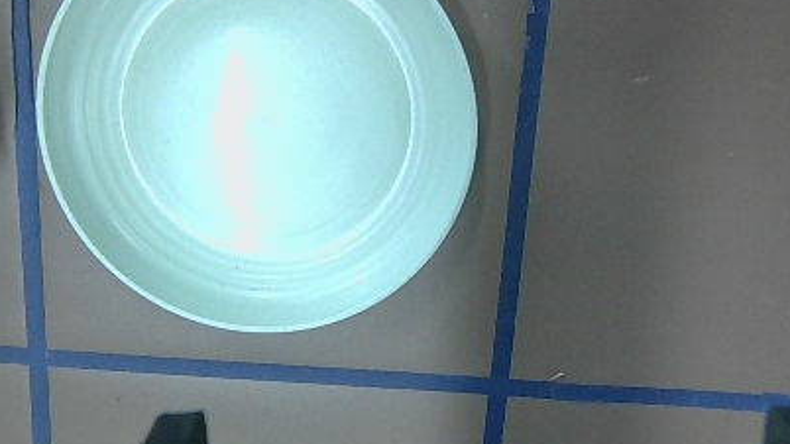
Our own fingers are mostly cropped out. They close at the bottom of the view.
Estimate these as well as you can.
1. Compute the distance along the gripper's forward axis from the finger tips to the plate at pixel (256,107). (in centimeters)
About 28 cm
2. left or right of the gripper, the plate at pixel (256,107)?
Left
